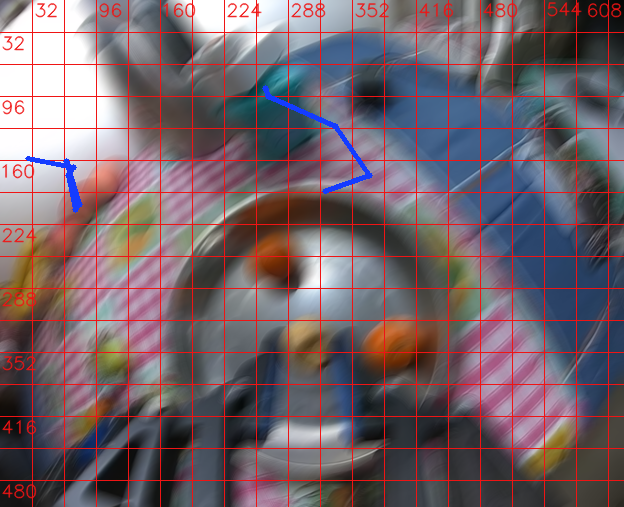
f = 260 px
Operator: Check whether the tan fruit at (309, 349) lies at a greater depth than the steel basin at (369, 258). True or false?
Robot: False.
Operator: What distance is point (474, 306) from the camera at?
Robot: 18.1 centimeters.
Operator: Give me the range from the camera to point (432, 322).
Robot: 16.8 centimeters.
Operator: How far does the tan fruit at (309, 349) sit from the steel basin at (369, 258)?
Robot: 11.4 centimeters.
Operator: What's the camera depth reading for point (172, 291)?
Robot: 21.3 centimeters.
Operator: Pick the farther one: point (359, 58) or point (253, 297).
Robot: Point (359, 58).
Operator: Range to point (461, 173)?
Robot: 22.5 centimeters.
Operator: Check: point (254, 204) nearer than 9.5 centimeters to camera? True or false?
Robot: False.
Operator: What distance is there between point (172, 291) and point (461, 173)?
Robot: 30.5 centimeters.
